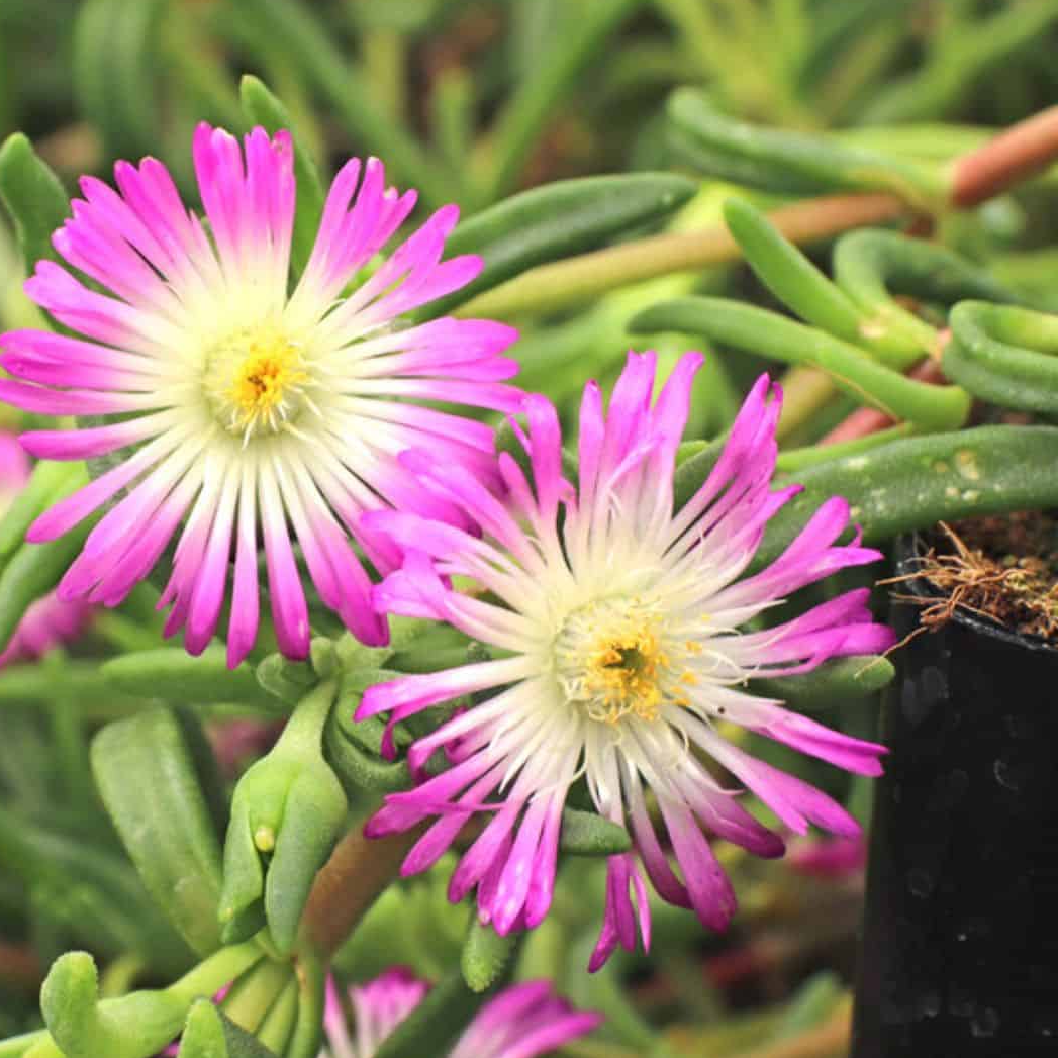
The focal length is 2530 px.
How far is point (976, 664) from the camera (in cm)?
17.7
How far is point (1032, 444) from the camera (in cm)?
18.7
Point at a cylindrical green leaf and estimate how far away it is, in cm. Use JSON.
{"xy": [808, 354], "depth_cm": 20.0}
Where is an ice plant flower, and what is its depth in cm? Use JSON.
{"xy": [614, 654], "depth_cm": 17.4}
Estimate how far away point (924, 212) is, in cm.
23.2
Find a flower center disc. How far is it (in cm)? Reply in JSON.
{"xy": [616, 660], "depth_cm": 17.4}
